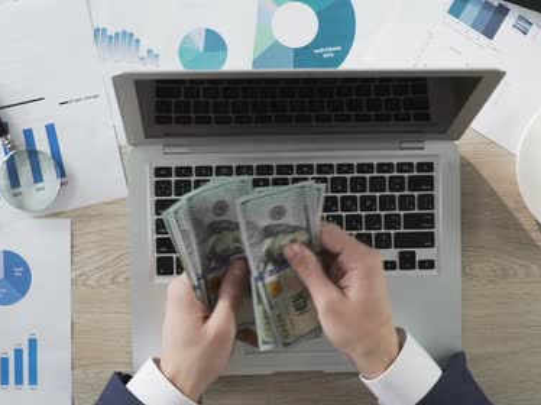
- length of the hundred dollar bill near (269, 258): 14 cm.
- the laptop near (324, 148) real width: 32 cm.
- straight-line distance the hundred dollar bill near (269, 258) to the laptop keyboard near (346, 206): 12 cm.
